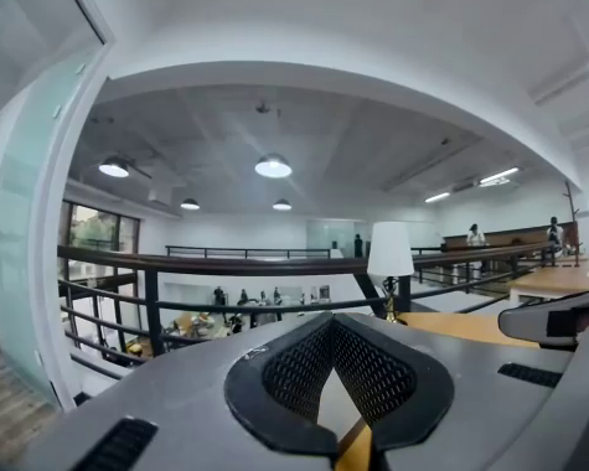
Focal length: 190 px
Range to the point at (349, 104), in m? Answer: 2.6 m
Distance from camera to the point at (311, 260): does it exceed 0.4 m? Answer: yes
The point at (169, 279) vs the point at (174, 110), which is nearer the lens? Answer: the point at (174, 110)
please estimate depth for the point at (458, 139)
(Unit: m) Answer: 2.8 m
Give me the range from the camera to the point at (450, 171). (Unit: m) Answer: 4.0 m
Estimate depth: the point at (222, 127). (Unit: m) Answer: 3.3 m
